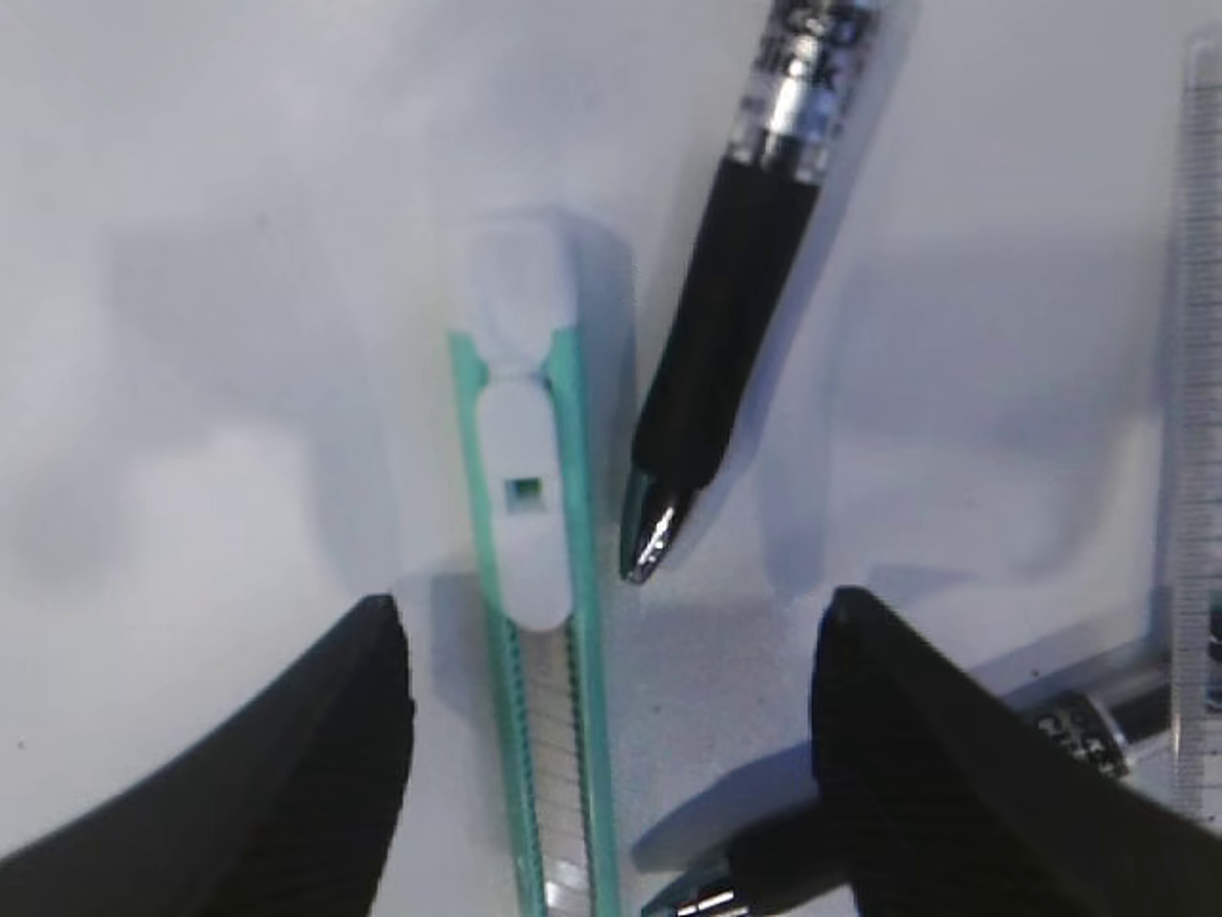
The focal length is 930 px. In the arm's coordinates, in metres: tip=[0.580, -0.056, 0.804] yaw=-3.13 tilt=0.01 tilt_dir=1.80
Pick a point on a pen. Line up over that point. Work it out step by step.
Pen: at (812, 56)
Spot straight below the gripper: (605, 599)
Offset right in the picture ≈ 0.022 m
Offset up in the picture ≈ 0.068 m
Picture right, in the arm's axes = (cos(yaw), sin(yaw)) = (cos(-3.13), sin(-3.13)) = (-1.000, -0.012)
Picture up, in the arm's axes = (-sin(yaw), cos(yaw)) = (0.012, -1.000)
Move = offset right × picture right + offset up × picture up = 0.022 × (-1.000, -0.012) + 0.068 × (0.012, -1.000) = (-0.021, -0.068) m
New position = tip + move = (0.580, -0.056) + (-0.021, -0.068) = (0.559, -0.124) m
Length of the move = √((-0.021)² + (-0.068)²) = 0.071 m
Lined up before the move (within 0.02 m)? 0.071 ≥ 0.02, so no
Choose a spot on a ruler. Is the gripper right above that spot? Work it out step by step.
Ruler: at (1194, 444)
Spot straight below the gripper: (605, 599)
Offset right in the picture ≈ 0.078 m
Offset up in the picture ≈ 0.020 m
Picture right, in the arm's axes = (cos(yaw), sin(yaw)) = (cos(-3.13), sin(-3.13)) = (-1.000, -0.012)
Picture up, in the arm's axes = (-sin(yaw), cos(yaw)) = (0.012, -1.000)
Move = offset right × picture right + offset up × picture up = 0.078 × (-1.000, -0.012) + 0.020 × (0.012, -1.000) = (-0.078, -0.021) m
New position = tip + move = (0.580, -0.056) + (-0.078, -0.021) = (0.502, -0.077) m
Length of the move = √((-0.078)² + (-0.021)²) = 0.081 m
Lined up (within 0.02 m)? 0.081 ≥ 0.02, so no
